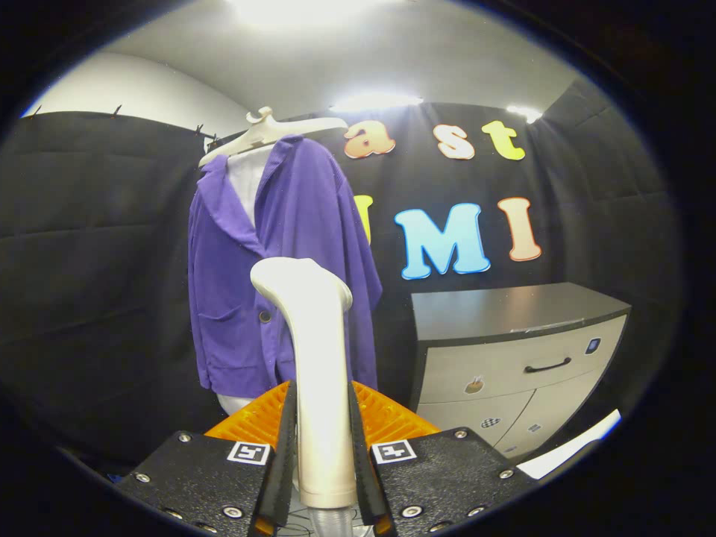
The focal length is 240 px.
Depth of the purple jacket at <318, 219> from the viewer (inches)? Round it. Format: JSON

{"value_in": 16}

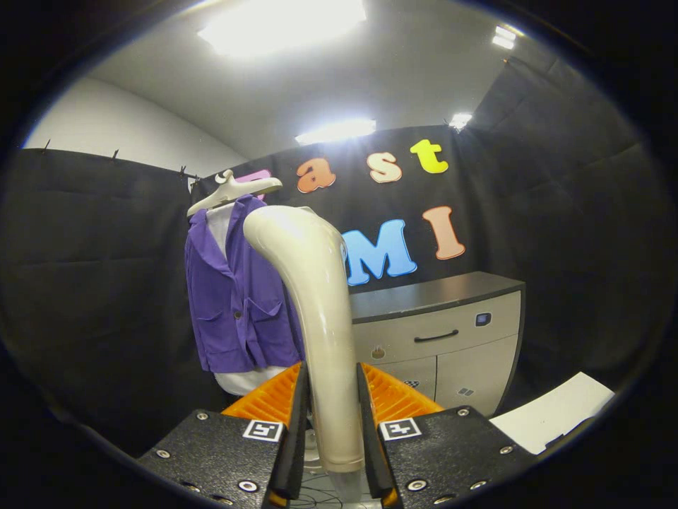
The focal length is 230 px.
Depth of the purple shirt at <236, 297> from the viewer (inches)? Round it. Format: JSON

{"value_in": 23}

